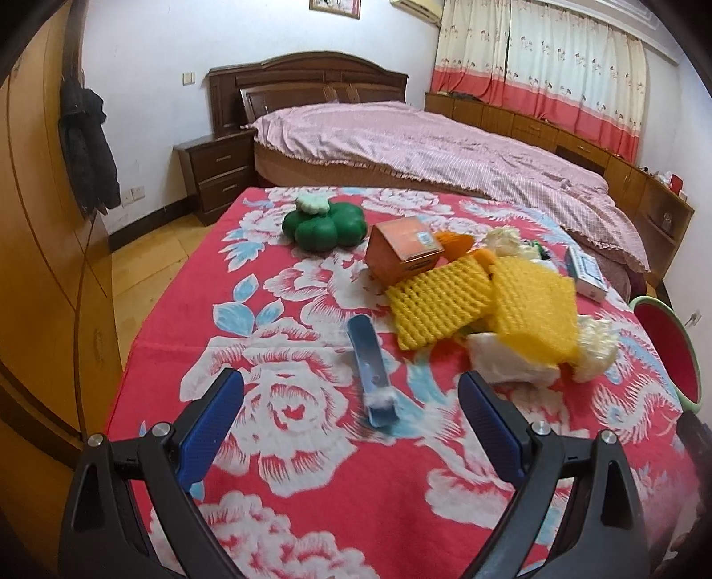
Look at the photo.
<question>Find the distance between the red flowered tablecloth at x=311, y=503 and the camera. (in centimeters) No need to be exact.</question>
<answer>approximately 11 cm</answer>
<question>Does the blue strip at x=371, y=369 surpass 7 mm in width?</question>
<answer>yes</answer>
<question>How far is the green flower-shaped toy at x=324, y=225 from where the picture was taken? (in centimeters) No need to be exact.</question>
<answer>approximately 27 cm</answer>
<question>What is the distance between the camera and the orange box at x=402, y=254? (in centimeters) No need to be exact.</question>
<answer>approximately 20 cm</answer>
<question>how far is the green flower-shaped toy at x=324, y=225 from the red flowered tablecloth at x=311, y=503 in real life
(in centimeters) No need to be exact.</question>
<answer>approximately 24 cm</answer>
